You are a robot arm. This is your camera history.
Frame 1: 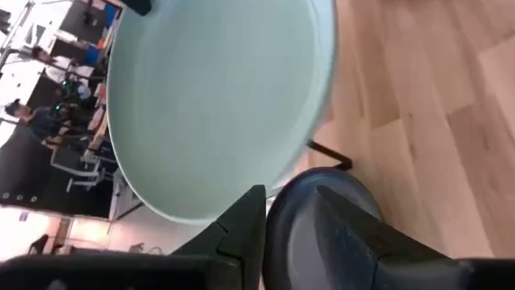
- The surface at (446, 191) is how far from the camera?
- 27.0 cm
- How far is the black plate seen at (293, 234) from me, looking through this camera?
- 40.5 cm
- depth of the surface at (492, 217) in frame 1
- 23.6 cm
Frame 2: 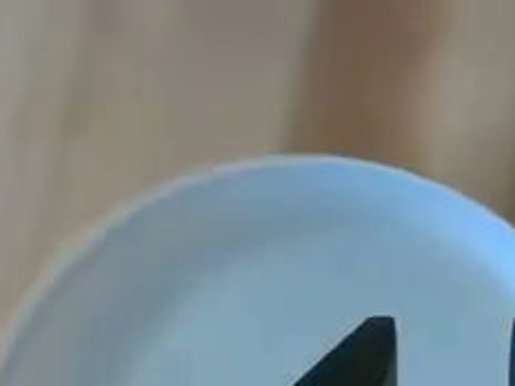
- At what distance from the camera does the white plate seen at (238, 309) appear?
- 22.2 cm
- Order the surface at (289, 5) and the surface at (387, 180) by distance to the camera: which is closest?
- the surface at (387, 180)
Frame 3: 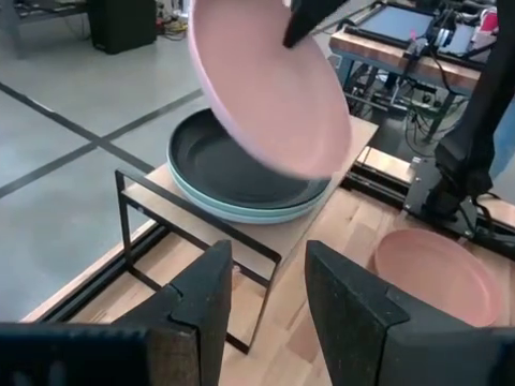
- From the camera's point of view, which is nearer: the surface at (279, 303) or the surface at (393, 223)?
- the surface at (279, 303)
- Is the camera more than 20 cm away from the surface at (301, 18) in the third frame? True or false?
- true
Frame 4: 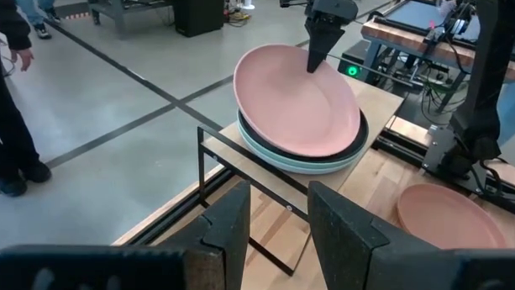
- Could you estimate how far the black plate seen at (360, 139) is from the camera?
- 39.3 cm
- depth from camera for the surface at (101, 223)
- 138.0 cm
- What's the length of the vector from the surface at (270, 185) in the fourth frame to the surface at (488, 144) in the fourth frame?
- 46.1 cm
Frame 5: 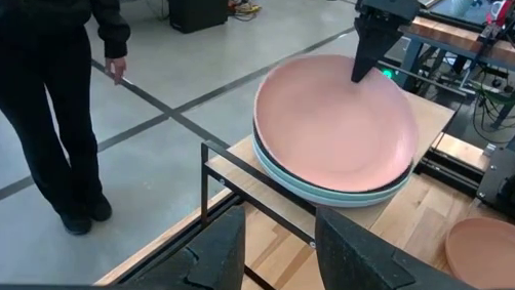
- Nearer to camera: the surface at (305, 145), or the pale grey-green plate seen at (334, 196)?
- the pale grey-green plate seen at (334, 196)
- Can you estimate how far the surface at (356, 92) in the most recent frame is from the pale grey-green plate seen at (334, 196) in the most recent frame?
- 17.3 cm
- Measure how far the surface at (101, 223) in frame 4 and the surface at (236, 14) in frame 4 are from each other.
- 353.2 cm
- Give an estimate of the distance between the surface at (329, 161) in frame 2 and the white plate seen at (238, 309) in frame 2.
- 5.4 cm
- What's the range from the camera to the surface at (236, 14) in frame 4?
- 399.9 cm
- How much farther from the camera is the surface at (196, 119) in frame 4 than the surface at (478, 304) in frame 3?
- 158.4 cm
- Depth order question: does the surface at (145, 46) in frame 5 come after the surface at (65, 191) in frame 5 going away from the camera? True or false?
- true
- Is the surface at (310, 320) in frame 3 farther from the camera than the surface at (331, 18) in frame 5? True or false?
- false
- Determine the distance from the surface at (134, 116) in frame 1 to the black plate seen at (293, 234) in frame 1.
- 26.6 cm
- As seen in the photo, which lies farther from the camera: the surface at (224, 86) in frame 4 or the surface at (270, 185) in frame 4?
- the surface at (224, 86) in frame 4
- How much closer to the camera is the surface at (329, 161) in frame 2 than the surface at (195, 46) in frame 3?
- 4.4 cm
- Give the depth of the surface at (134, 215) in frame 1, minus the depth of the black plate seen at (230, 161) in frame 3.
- 364.3 cm
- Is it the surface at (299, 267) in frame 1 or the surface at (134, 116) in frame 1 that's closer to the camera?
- the surface at (134, 116) in frame 1
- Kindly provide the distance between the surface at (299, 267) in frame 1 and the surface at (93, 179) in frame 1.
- 469.2 cm
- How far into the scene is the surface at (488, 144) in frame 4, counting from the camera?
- 51.7 cm
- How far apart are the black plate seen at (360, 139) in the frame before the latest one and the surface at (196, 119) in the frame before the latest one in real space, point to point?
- 184.4 cm
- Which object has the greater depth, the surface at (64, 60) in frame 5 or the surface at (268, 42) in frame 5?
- the surface at (268, 42) in frame 5
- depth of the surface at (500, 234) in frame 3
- 64.3 cm
